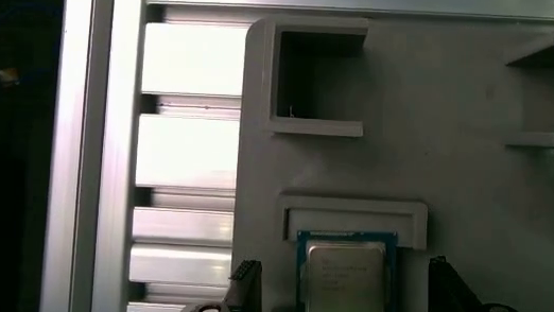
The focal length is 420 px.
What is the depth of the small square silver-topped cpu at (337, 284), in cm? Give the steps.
Actual size ≈ 3.0 cm
Edge pixels: (305, 284), (387, 285)
Size in the image = sqrt((387 - 305)^2 + (285 - 284)^2) = 82 px
Distance = focal length * actual size / size in the image = 420 * 3.0 / 82 = 15.4 cm
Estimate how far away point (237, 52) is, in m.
0.18
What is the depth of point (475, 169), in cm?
17.1
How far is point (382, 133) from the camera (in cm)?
17.2
